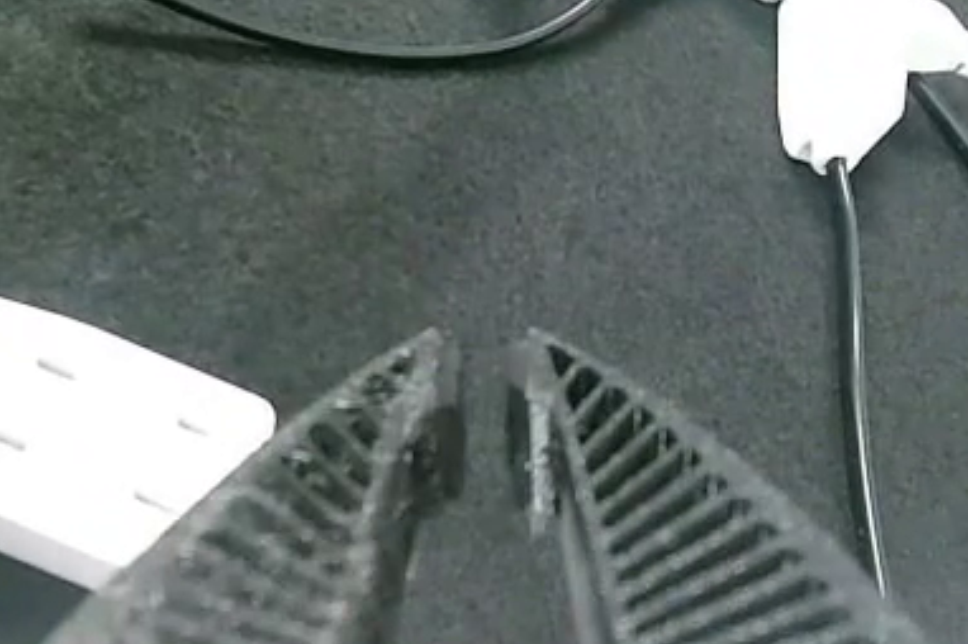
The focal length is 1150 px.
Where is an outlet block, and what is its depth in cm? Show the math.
Location: (41, 427)
Opposite edges: (2, 551), (97, 327)
Size in the image = sqrt((97 - 2)^2 + (551 - 327)^2) = 243 px
Physical size ≈ 3.3 cm
Depth = focal length * physical size / size in the image = 1150 * 3.3 / 243 = 15.6 cm
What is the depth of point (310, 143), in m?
0.225
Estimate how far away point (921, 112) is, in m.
0.298
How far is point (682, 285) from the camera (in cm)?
23.9
